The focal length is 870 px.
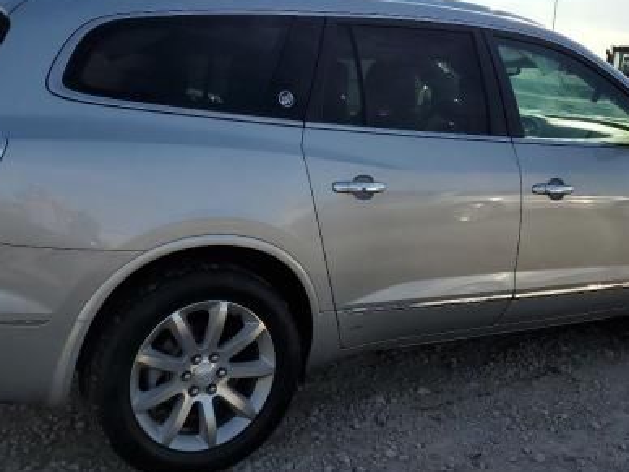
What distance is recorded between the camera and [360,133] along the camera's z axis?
3528 millimetres

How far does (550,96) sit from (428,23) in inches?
30.0

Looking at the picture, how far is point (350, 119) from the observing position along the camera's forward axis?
3539mm

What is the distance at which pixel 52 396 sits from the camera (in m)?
3.08

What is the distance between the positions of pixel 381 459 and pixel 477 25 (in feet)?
6.51

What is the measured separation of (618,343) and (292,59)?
9.02 ft

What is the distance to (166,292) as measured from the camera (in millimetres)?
3121

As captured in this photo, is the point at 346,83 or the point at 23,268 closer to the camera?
the point at 23,268

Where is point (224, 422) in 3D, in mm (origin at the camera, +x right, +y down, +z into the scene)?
(-352, 729, 3410)

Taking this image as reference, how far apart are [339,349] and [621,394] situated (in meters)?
1.58

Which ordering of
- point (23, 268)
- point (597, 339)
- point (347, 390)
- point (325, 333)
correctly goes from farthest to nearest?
point (597, 339)
point (347, 390)
point (325, 333)
point (23, 268)

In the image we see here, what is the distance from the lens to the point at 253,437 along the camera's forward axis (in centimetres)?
344

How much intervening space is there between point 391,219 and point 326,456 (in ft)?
3.30

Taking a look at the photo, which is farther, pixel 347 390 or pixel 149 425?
pixel 347 390

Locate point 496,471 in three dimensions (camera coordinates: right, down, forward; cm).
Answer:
(73, 94, 351)

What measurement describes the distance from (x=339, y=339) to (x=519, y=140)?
4.08ft

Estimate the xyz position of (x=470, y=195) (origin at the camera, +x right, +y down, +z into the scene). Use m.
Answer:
(0.67, -0.17, 3.72)

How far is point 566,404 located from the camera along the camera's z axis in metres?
4.16

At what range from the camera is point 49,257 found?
114 inches

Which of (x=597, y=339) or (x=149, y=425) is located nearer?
(x=149, y=425)

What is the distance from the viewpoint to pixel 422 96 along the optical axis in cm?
375

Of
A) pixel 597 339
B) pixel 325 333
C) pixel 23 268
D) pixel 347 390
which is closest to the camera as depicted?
pixel 23 268

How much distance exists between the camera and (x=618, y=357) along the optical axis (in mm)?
4804
